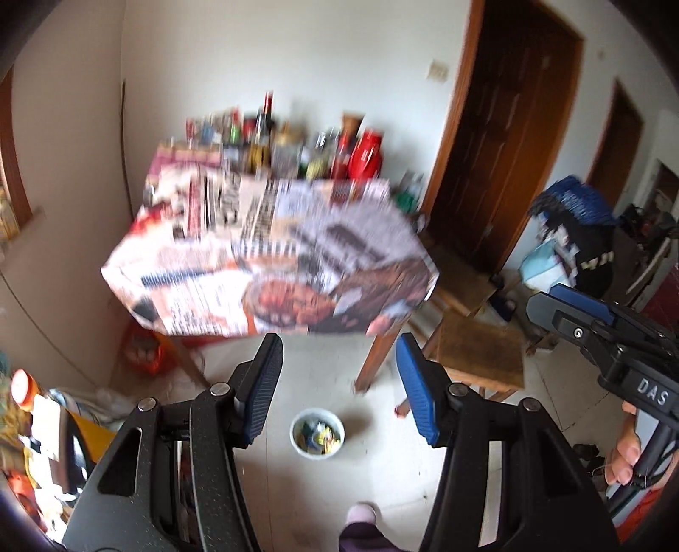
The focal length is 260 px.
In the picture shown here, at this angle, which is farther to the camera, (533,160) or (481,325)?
(533,160)

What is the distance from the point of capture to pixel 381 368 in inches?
44.43

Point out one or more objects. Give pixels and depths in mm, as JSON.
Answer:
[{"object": "pale tiled floor", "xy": [305, 382], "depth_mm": 1035}]

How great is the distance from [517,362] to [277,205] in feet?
3.02

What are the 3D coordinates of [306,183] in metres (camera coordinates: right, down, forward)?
(-0.104, -0.287, 0.807)

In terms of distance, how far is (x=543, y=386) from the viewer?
3.487ft

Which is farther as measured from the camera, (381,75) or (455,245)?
(455,245)

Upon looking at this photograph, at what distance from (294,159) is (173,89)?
2.187 ft

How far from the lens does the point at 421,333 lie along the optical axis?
112.0 cm

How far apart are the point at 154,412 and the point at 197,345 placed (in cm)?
114.9

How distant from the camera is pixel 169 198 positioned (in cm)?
61.6

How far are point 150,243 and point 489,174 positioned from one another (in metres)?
2.00

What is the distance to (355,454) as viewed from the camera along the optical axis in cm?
82.9

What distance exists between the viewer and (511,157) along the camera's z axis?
53.74 inches

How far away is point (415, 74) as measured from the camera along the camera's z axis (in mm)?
825

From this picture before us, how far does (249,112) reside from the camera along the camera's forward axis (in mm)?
869

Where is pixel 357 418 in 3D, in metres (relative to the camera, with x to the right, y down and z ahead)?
(0.074, 0.591, 0.946)

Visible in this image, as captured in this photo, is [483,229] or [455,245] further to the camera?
[455,245]
